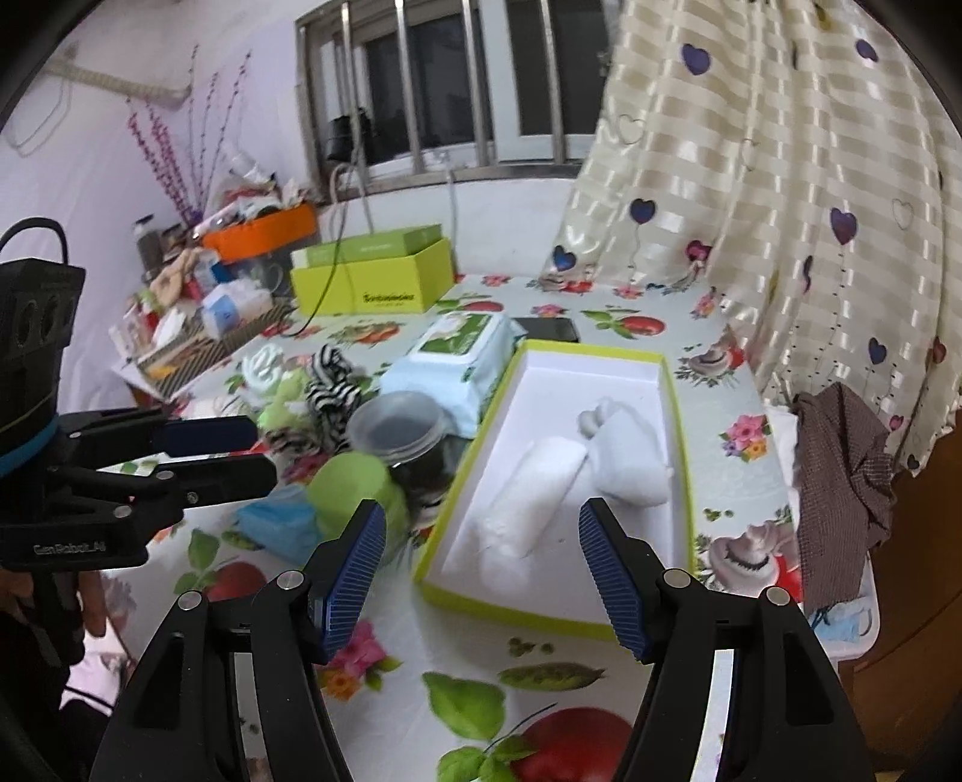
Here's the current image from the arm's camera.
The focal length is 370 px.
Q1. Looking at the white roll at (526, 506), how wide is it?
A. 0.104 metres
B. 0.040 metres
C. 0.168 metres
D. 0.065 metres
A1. B

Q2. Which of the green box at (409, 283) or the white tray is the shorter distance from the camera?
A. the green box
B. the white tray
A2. B

